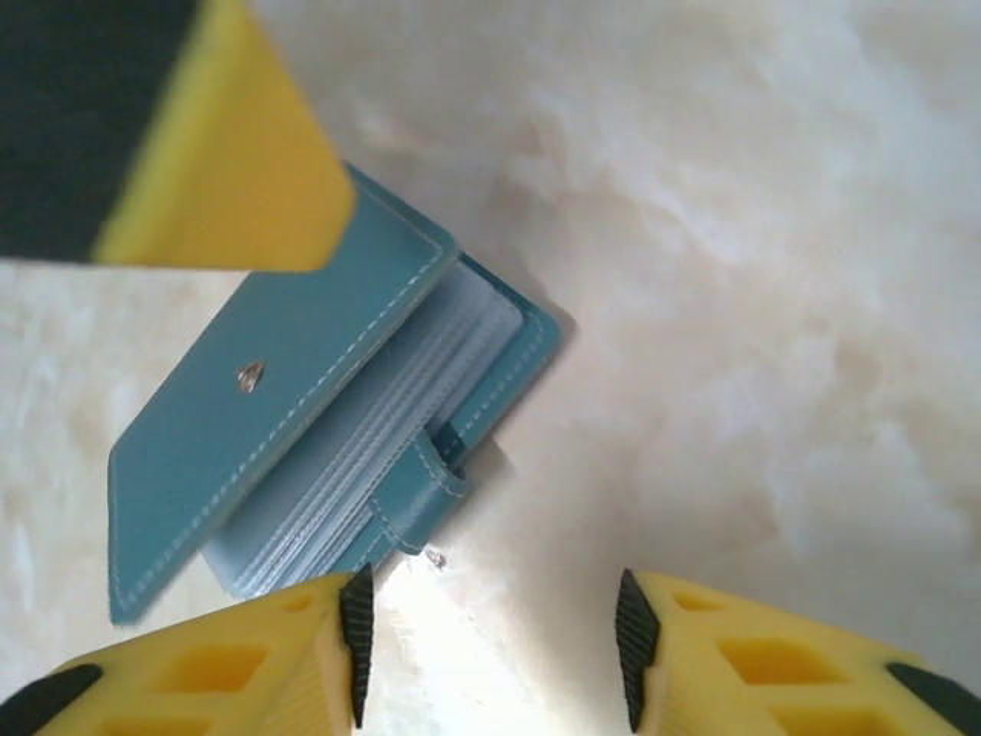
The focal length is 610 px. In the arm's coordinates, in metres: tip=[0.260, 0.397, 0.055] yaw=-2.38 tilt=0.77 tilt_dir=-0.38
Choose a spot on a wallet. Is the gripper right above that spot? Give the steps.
Wallet: at (267, 399)
Going straight down, the gripper lands at: (568, 577)
Offset right in the image ≈ -0.057 m
Offset up in the image ≈ 0.038 m
Image right, in the arm's axes = (cos(yaw), sin(yaw)) = (cos(-2.38), sin(-2.38)) = (-0.724, -0.690)
Image up, in the arm's axes = (-sin(yaw), cos(yaw)) = (0.690, -0.724)
Move = offset right × image right + offset up × image up = -0.057 × (-0.724, -0.690) + 0.038 × (0.690, -0.724) = (0.067, 0.012) m
Goal = tip + move = (0.260, 0.397) + (0.067, 0.012) = (0.327, 0.409) m
Distance to move = √(0.067² + 0.012²) = 0.068 m
Lined up (within 0.02 m)? 0.068 ≥ 0.02, so no
